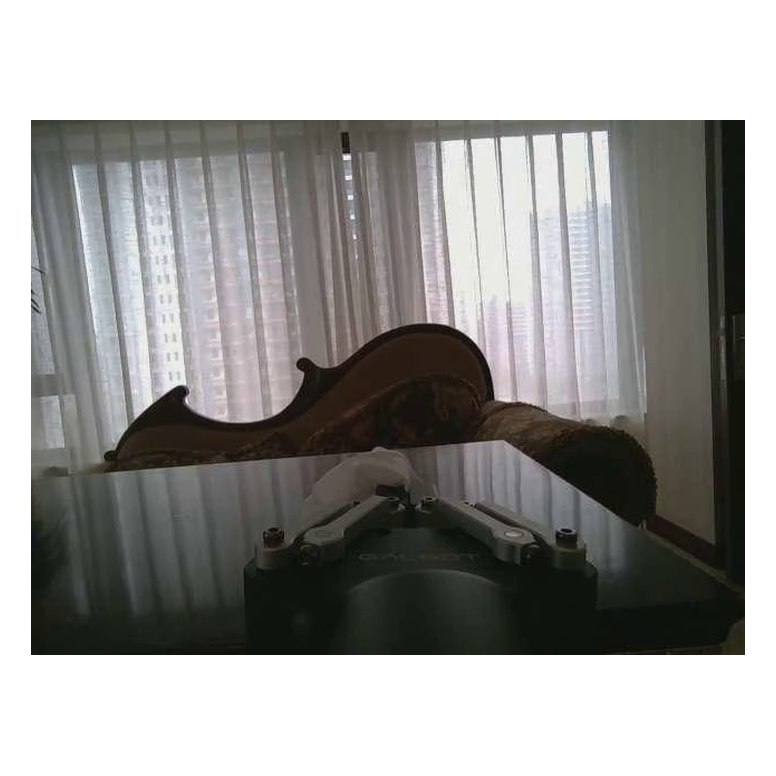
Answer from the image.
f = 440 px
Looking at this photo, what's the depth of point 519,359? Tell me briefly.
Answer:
The depth of point 519,359 is 2.50m.
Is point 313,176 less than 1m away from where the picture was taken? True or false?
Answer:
false
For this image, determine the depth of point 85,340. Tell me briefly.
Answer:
The depth of point 85,340 is 2.40m.
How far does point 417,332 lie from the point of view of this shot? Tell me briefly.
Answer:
The distance between the lens and point 417,332 is 1.87m.
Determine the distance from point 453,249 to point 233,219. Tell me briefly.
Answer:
The distance of point 453,249 from point 233,219 is about 1.23m.
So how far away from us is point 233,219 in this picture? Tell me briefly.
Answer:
The camera sees point 233,219 at a depth of 2.39m.
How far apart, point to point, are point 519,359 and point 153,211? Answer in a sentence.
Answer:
In the real scene, point 519,359 and point 153,211 are separated by 2.19m, point to point.
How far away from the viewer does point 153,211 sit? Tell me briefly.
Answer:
The photo places point 153,211 at a depth of 2.36m.
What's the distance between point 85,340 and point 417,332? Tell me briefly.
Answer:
A string stretched from point 85,340 to point 417,332 would measure 1.88m.
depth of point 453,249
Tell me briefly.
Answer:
The depth of point 453,249 is 2.47m.
